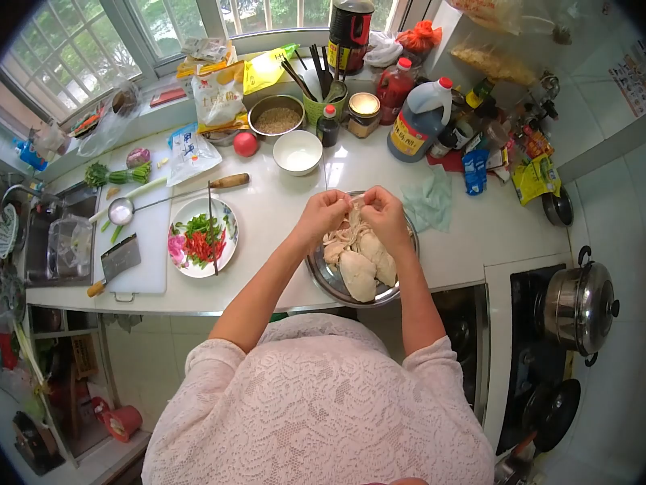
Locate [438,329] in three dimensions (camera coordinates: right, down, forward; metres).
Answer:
(0.192, 0.142, 0.361)

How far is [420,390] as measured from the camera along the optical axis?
255 millimetres

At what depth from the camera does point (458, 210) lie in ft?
2.167

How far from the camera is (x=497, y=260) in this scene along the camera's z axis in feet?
2.090

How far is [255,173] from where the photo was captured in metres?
0.654

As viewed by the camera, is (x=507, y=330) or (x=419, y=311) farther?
(x=507, y=330)

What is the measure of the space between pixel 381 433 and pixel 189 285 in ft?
1.873

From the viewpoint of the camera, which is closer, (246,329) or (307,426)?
(307,426)

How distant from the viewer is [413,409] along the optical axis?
226mm

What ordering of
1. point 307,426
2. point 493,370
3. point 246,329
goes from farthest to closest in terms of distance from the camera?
1. point 493,370
2. point 246,329
3. point 307,426

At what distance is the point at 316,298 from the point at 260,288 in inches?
9.70

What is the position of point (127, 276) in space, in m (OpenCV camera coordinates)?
(-0.590, 0.094, 0.571)

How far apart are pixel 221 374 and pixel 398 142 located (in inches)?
25.63

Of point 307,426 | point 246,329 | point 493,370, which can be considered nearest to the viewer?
point 307,426

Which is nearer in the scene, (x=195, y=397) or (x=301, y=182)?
(x=195, y=397)

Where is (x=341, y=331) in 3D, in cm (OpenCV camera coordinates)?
(3.5, 16.6, 44.7)

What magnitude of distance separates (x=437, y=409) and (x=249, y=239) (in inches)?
21.21

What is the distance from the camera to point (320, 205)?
15.67 inches

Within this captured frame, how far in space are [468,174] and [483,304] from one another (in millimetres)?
393

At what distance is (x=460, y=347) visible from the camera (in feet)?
3.785

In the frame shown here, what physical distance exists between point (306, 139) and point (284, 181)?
0.126 meters

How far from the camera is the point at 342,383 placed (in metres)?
0.260

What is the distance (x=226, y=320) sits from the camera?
0.343 meters
